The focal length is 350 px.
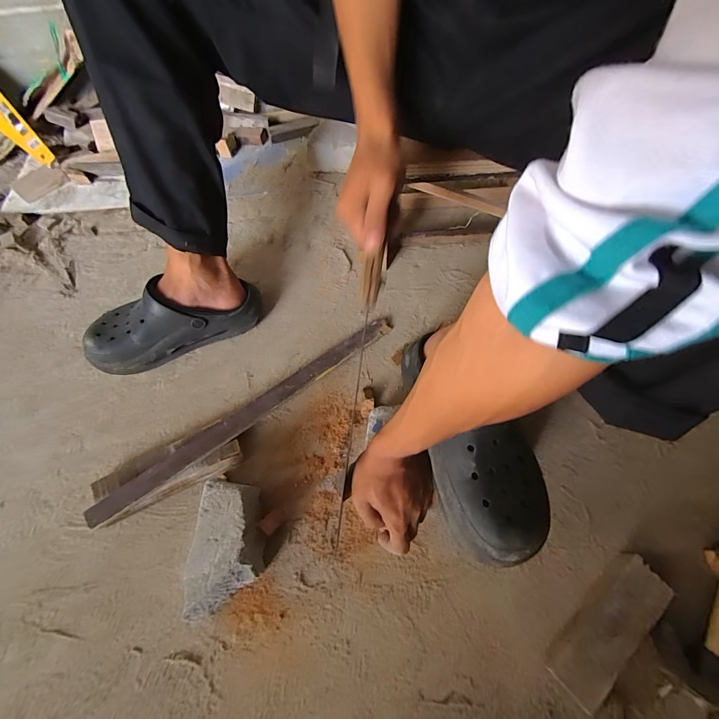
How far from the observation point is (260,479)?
1.636 ft

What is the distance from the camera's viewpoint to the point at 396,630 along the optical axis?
43.0 centimetres

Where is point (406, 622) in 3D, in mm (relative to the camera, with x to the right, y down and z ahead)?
(58, 329, 433)

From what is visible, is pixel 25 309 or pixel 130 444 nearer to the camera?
pixel 130 444

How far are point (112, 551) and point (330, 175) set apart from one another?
0.758 meters

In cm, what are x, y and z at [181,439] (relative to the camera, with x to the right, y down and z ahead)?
(-26.6, 11.9, 51.8)

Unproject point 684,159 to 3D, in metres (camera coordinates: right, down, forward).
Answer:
(0.100, -0.062, 0.107)

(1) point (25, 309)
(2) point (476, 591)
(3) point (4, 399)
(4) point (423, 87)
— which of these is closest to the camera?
(4) point (423, 87)

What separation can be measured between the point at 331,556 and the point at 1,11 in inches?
47.75

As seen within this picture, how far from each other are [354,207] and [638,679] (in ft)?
2.074

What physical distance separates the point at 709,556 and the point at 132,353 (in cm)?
83.4

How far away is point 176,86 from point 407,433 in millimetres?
467

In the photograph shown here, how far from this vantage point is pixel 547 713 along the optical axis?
0.396 metres

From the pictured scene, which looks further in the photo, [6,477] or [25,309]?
[25,309]

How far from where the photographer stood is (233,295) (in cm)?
55.2

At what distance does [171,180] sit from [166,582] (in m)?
0.531

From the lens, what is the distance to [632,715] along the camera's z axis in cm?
39.4

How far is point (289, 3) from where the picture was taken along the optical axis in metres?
0.363

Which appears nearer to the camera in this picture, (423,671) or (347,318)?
(423,671)

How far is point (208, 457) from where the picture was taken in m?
0.496

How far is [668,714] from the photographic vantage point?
396 mm

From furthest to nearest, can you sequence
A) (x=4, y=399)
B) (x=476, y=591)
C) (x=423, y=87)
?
(x=4, y=399)
(x=476, y=591)
(x=423, y=87)

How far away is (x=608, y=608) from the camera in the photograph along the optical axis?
41.7 cm
